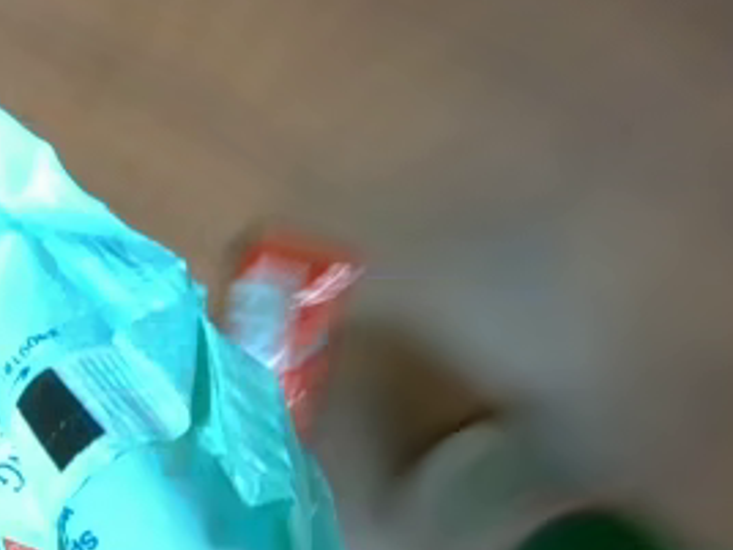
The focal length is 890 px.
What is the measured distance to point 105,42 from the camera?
236 millimetres

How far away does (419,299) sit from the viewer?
293 mm

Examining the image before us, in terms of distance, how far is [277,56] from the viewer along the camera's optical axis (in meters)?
0.254

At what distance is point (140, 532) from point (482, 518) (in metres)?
0.234

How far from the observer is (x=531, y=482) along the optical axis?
29.5 cm

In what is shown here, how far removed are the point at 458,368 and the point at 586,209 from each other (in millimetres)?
65

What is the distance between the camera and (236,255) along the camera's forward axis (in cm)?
26.7

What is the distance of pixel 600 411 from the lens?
330 mm

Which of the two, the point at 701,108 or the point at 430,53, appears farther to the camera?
the point at 701,108

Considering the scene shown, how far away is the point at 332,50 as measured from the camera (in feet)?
0.852

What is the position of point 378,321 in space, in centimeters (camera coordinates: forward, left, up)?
(29.0, -0.3, -1.5)

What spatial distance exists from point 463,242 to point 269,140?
2.84 inches

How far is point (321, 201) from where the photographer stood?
0.271 meters

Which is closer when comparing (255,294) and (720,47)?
(255,294)

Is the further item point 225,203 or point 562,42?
point 562,42

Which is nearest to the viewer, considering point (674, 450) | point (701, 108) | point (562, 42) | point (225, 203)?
point (225, 203)

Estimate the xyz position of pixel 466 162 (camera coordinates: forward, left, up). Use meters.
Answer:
(0.284, -0.029, 0.035)

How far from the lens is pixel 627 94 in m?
0.297

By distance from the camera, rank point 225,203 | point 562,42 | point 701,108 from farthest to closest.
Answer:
point 701,108 → point 562,42 → point 225,203

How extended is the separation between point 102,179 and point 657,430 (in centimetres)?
21.6

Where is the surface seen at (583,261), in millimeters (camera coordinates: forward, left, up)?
(309, -69, 5)

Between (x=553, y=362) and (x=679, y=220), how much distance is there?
6.2 cm
